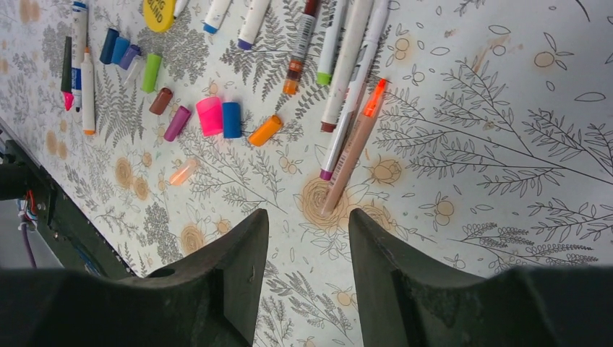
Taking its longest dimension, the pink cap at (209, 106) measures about thirty-three millimetres.
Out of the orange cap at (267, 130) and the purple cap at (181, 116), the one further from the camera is the purple cap.
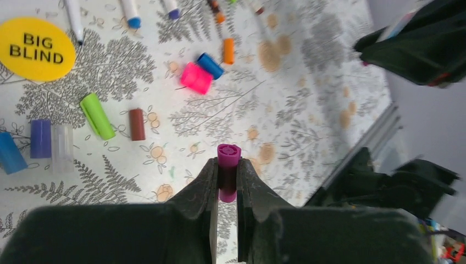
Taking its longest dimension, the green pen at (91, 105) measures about forty-one millimetres.
